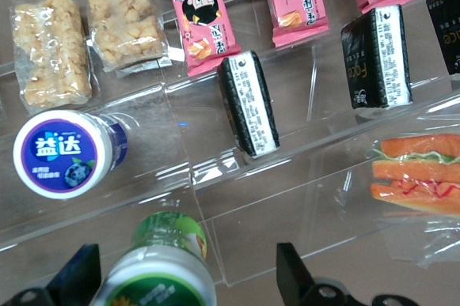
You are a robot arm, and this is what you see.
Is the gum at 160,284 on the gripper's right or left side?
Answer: Left.
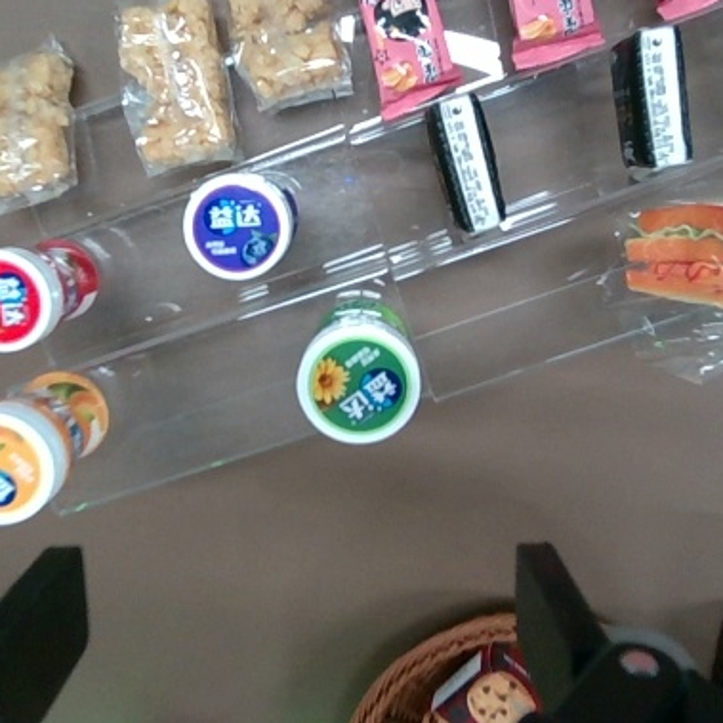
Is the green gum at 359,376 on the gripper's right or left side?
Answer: Right.
